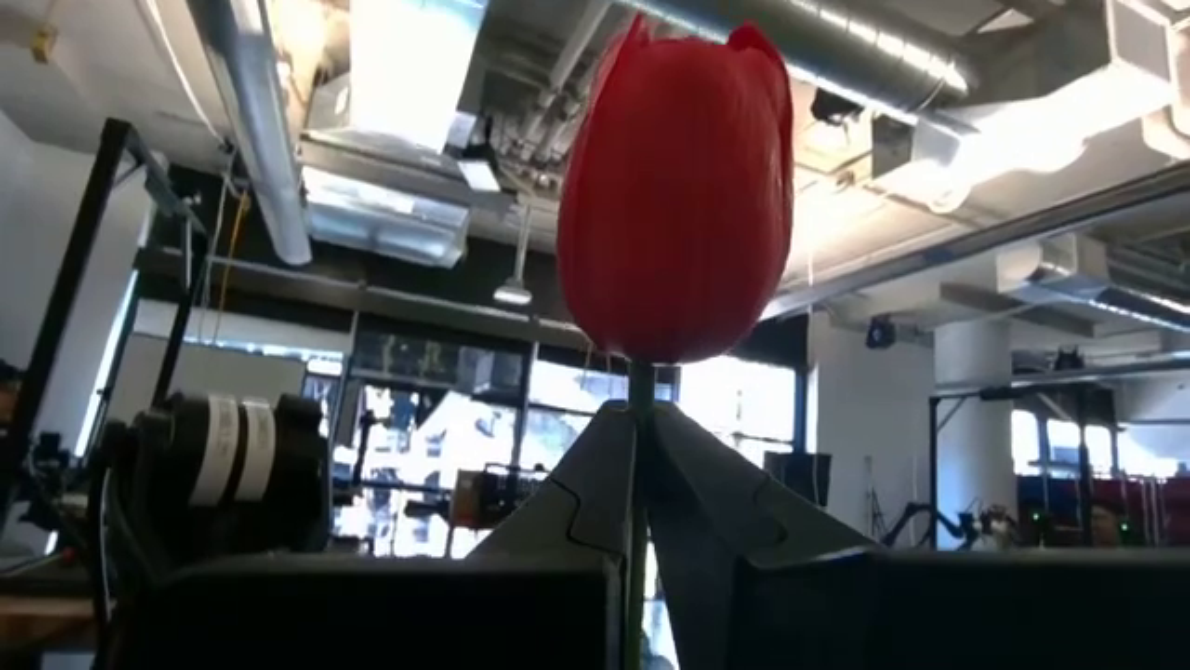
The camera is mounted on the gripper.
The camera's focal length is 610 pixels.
- Grasp planning: width of the held tulip, in cm?
= 3.7
- What is the depth value of the held tulip, in cm?
= 9.1
